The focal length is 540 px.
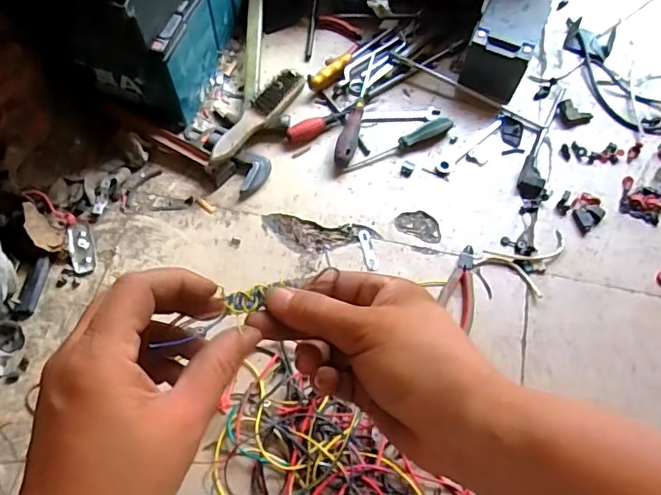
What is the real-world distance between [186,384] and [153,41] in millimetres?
614

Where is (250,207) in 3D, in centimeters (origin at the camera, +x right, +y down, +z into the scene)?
(-12.0, -6.1, 82.8)

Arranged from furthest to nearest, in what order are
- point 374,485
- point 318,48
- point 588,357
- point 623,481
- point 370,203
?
point 318,48 → point 370,203 → point 588,357 → point 374,485 → point 623,481

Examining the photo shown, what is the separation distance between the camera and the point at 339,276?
0.30 m

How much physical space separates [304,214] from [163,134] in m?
0.26

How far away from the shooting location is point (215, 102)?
914 mm

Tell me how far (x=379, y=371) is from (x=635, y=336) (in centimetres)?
66.0

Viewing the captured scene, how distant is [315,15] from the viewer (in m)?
0.99

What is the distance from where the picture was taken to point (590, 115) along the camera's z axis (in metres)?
0.91

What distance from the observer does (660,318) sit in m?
0.77

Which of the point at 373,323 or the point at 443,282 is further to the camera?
the point at 443,282

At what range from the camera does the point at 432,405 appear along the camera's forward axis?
0.778 feet

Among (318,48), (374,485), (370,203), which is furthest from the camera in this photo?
(318,48)

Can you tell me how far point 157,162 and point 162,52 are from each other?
0.584 ft

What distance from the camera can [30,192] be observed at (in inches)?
31.00

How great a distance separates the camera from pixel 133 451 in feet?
0.73

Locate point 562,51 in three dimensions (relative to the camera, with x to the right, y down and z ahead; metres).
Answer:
(0.419, -0.354, 0.977)

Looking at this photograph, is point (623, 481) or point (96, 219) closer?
point (623, 481)

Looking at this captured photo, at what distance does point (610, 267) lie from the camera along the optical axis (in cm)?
79.3

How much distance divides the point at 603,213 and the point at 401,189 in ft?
1.01

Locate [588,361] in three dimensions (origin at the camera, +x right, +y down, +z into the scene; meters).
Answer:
(0.351, 0.155, 0.737)

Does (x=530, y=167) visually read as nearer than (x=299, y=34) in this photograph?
Yes

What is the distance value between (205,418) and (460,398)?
4.47 inches
